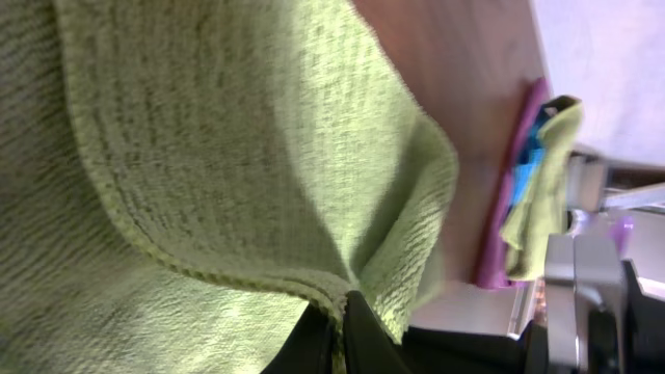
Query: Distance between pixel <205, 298> and pixel <329, 62> please
[1] 14.7 centimeters
[2] 6.5 centimeters
[3] 4.3 centimeters
[4] 9.7 centimeters
Result: [4]
Query: Depth reading at pixel <190, 83>?
[1] 15.1 centimeters
[2] 9.4 centimeters
Result: [2]
Query: Is the distance from the camera to pixel <329, 62> smaller than the distance from the camera to pixel <351, 192>?
[1] No
[2] Yes
Result: [2]
Query: How far is pixel <290, 193> from where the picture was taken?
[1] 13.0 centimeters
[2] 24.2 centimeters
Result: [1]
Query: Give me the range from the camera to pixel <205, 298>.
[1] 22.2 centimeters
[2] 10.8 centimeters
[3] 5.3 centimeters
[4] 45.5 centimeters
Result: [2]
